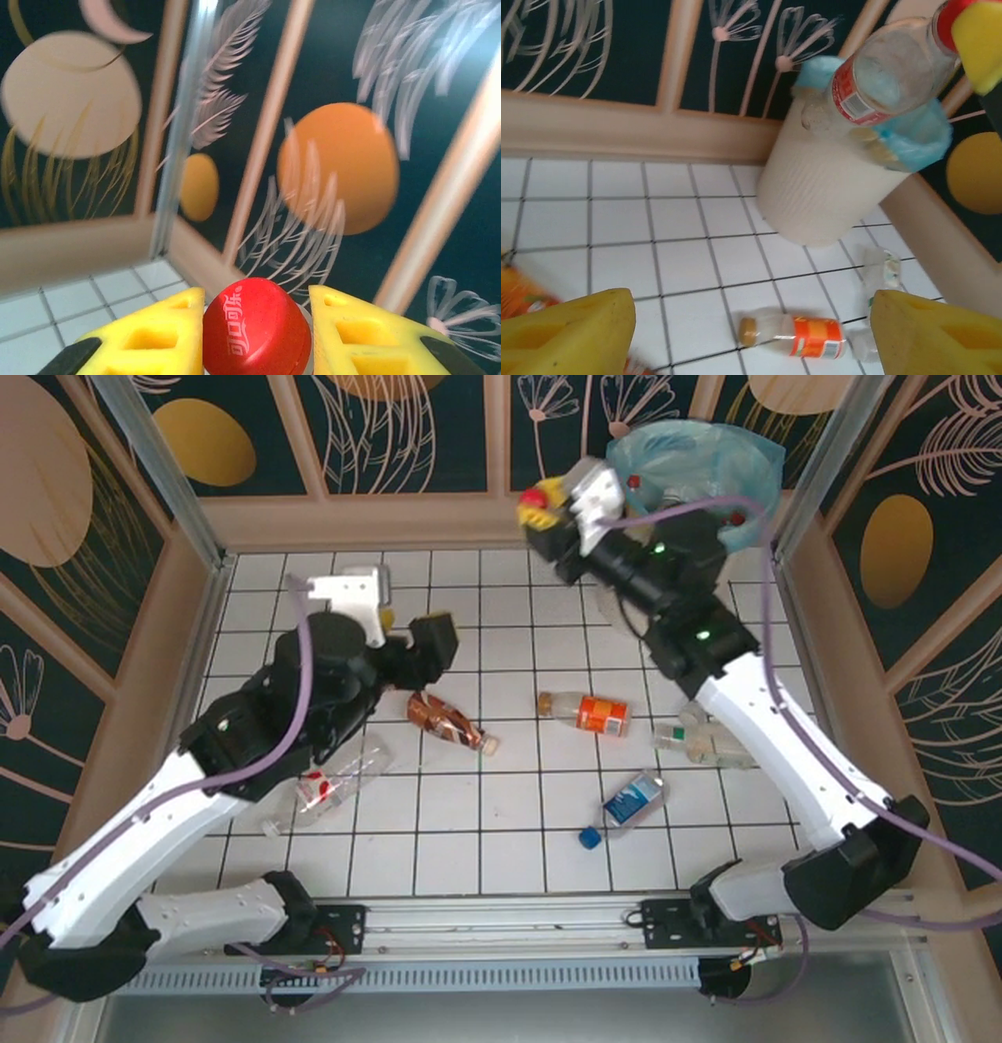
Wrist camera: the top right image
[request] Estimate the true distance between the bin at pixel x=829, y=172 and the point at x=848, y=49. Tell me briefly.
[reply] Around 31.3 cm.
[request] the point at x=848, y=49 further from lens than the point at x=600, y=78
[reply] yep
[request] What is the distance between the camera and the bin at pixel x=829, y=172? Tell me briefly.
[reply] 51.5 cm.
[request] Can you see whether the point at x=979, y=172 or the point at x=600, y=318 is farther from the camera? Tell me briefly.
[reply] The point at x=979, y=172 is farther.
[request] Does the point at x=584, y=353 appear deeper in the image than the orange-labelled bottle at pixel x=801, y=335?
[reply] nope
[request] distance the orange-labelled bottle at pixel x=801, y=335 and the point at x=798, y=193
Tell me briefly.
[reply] Straight line: 23.8 cm.
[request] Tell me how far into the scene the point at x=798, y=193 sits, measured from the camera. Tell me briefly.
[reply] The point at x=798, y=193 sits about 57.4 cm away.
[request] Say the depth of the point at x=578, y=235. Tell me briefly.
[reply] It's roughly 50.4 cm from the lens.
